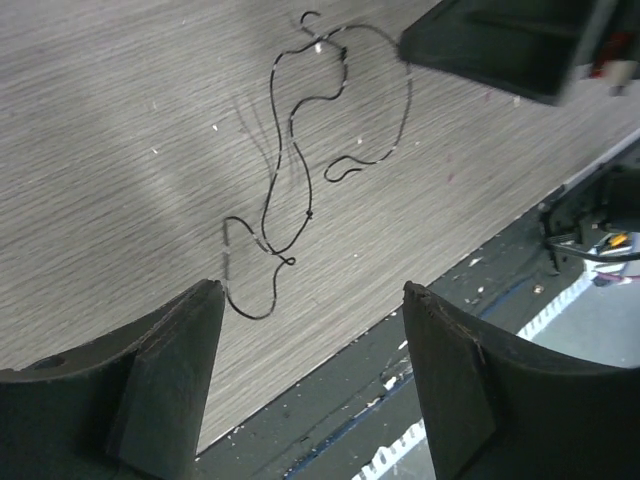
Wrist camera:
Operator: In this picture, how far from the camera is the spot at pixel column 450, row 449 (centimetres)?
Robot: Approximately 9.8 centimetres.
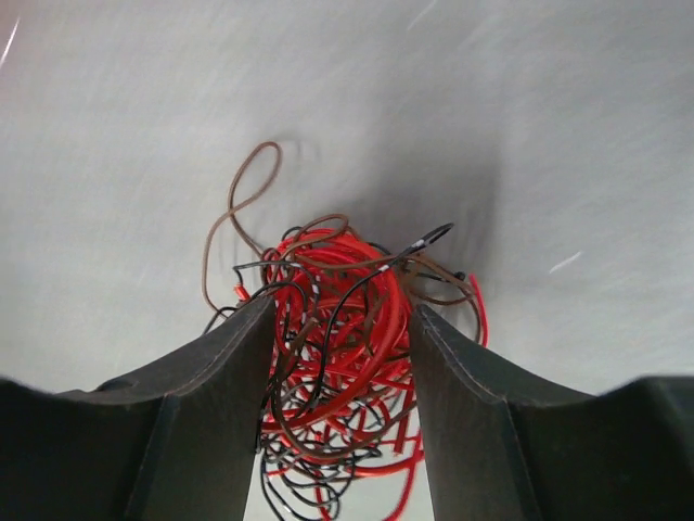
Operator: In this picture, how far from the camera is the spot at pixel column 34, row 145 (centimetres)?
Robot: Approximately 24.8 centimetres.
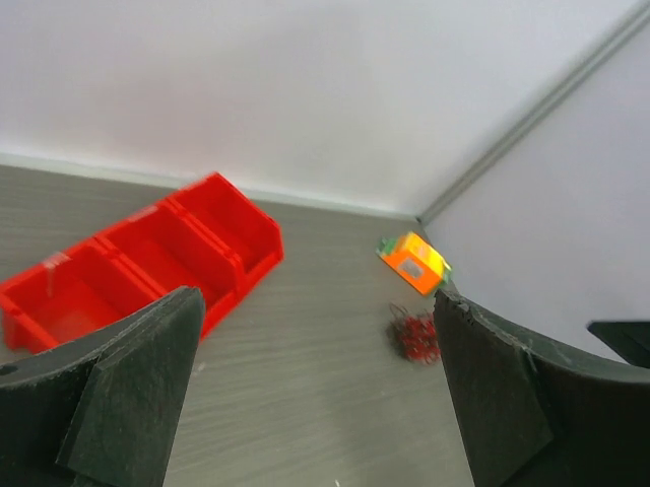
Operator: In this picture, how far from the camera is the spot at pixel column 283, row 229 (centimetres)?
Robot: Approximately 77.7 centimetres.
